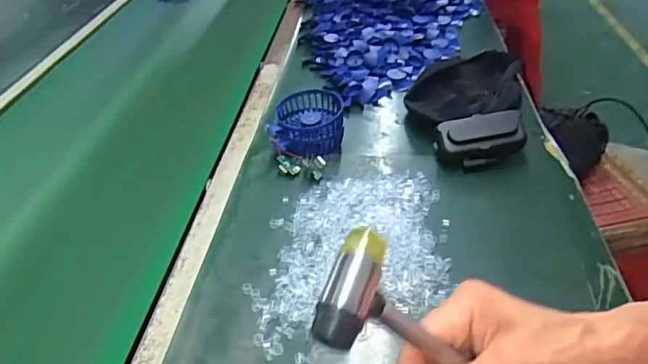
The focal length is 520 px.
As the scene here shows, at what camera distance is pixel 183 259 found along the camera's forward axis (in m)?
0.543

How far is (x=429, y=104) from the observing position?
753 mm

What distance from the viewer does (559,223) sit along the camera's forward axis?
1.826ft

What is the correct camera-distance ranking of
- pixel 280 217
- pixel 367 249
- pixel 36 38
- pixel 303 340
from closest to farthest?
pixel 367 249 → pixel 303 340 → pixel 280 217 → pixel 36 38

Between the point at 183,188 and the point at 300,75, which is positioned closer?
the point at 300,75

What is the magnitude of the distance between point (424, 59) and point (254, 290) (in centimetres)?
52.2

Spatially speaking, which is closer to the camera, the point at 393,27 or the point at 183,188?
the point at 393,27

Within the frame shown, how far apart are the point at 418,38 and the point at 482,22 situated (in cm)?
19.5

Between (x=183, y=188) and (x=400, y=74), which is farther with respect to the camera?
(x=183, y=188)

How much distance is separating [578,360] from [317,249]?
29.6 centimetres

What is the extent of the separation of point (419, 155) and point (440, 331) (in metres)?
0.402

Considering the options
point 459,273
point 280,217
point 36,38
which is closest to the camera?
point 459,273

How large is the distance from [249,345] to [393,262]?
15.6cm

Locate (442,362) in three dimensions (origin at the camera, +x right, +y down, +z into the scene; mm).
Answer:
(64, 97, 280)

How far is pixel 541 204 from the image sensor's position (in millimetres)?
587

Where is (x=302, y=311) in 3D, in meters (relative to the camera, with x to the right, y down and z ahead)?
(-0.019, 0.118, 0.473)

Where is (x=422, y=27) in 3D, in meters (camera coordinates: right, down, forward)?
(0.182, -0.288, 0.965)

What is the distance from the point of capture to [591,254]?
1.698 ft

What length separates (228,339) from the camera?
1.513 feet

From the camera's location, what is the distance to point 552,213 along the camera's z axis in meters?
0.571

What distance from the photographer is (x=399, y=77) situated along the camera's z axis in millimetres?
834

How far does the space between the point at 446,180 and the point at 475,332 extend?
13.85 inches

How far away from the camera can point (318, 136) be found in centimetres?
65.6
